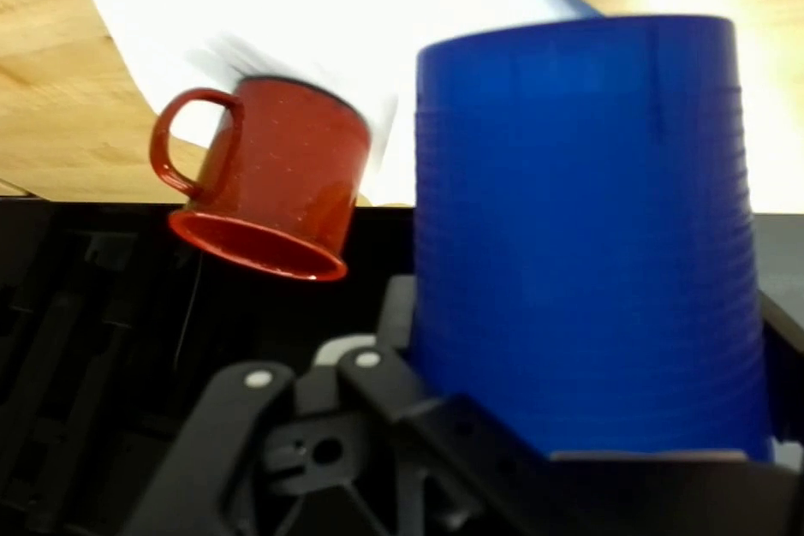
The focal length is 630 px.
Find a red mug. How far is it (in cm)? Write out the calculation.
Position in the image: (265, 215)
Edges: (150, 152), (357, 191)
Apparent span = sqrt((357 - 150)**2 + (191 - 152)**2) = 211 px
Real span ~ 9.8 cm
Depth = focal length * real span / apparent span = 630 * 9.8 / 211 = 29.3 cm
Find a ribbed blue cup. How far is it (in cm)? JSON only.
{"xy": [588, 324], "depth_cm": 10.6}
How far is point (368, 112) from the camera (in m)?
0.328
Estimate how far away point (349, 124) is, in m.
0.326
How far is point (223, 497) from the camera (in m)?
0.082
